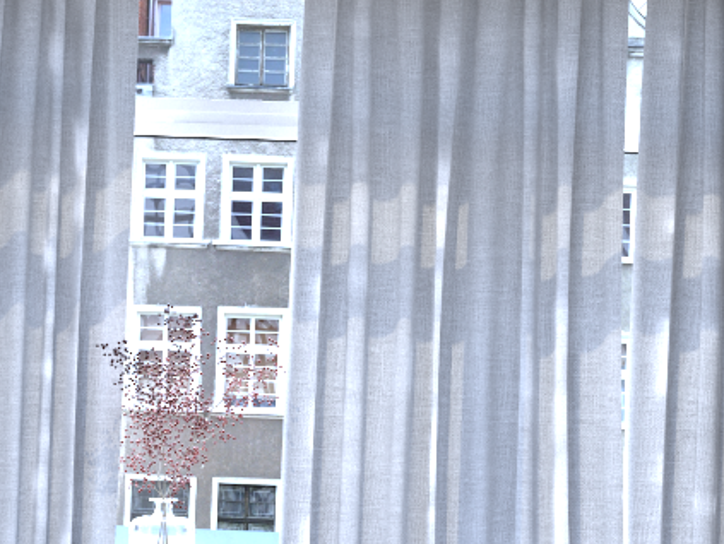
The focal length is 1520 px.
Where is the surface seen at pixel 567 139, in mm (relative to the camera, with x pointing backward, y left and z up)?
(-3947, -534, 345)

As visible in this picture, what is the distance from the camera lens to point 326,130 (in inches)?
158

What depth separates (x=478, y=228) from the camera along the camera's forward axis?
12.9 ft

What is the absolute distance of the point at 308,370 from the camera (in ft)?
13.0

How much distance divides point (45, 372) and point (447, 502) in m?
1.11

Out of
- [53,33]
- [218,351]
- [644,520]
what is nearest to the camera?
[644,520]

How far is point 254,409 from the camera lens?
14.3 ft

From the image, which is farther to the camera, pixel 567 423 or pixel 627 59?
pixel 627 59

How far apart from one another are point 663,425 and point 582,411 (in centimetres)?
22

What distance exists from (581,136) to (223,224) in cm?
112

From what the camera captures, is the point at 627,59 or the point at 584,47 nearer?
the point at 584,47

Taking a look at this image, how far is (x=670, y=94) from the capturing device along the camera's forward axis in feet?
12.8

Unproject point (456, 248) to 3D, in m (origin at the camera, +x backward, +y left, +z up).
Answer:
(-3.90, -0.24, 0.06)

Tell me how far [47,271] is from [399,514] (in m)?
1.11

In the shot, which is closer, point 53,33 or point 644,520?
point 644,520

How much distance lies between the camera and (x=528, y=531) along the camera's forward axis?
151 inches

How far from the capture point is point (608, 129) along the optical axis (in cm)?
392

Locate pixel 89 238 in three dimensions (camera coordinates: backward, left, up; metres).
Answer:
(-4.03, 0.70, 0.08)

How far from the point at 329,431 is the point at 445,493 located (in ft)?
1.11

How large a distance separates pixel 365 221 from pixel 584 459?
0.84 meters

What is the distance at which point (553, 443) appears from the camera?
381 cm

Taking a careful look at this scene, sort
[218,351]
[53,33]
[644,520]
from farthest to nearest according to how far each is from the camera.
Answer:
[218,351] → [53,33] → [644,520]

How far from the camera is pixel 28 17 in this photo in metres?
4.15
